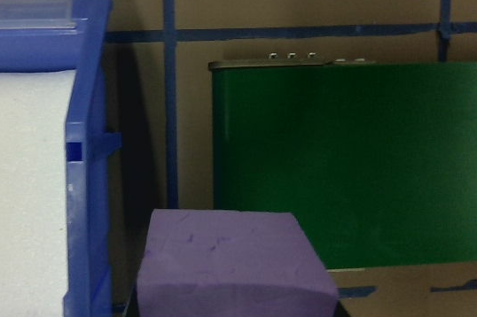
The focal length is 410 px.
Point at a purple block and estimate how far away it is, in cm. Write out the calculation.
Location: (232, 285)
Endpoints: (136, 286), (335, 286)
Span in the image = 335 - 136 = 199 px
Actual span: about 6.4 cm
Distance = focal length * actual span / span in the image = 410 * 6.4 / 199 = 13.2 cm
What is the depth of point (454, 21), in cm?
36.0
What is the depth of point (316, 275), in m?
0.138
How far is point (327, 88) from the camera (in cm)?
29.3
